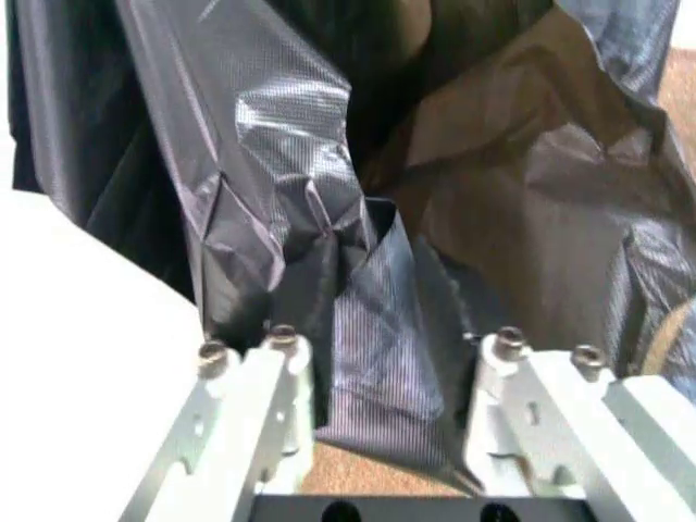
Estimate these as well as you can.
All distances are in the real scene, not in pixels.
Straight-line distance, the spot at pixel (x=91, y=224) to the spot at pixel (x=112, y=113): 5.0 cm.
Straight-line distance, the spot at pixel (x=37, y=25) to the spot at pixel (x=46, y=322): 14.1 cm.
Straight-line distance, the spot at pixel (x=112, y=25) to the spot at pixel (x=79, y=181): 6.7 cm.
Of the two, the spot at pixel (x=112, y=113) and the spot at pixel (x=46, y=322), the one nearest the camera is the spot at pixel (x=112, y=113).
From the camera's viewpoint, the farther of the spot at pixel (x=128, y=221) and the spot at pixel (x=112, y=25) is the spot at pixel (x=128, y=221).
